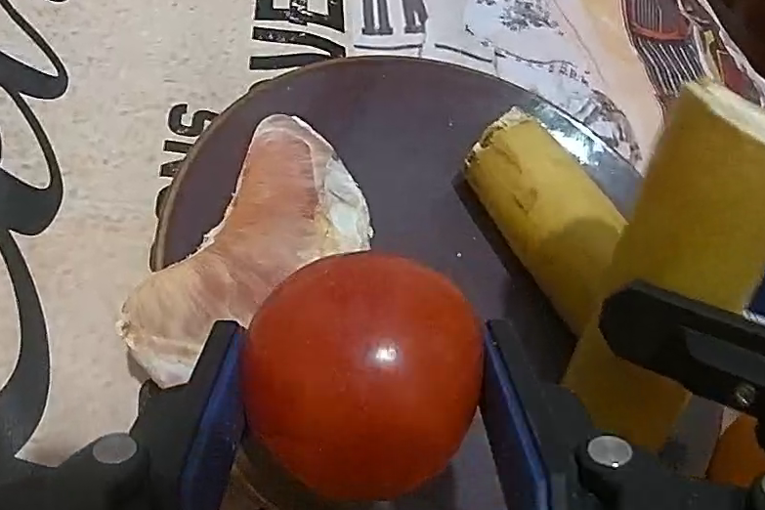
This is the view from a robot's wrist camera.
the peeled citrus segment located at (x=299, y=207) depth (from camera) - 16.9 cm
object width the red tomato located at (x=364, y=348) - 4.2 cm
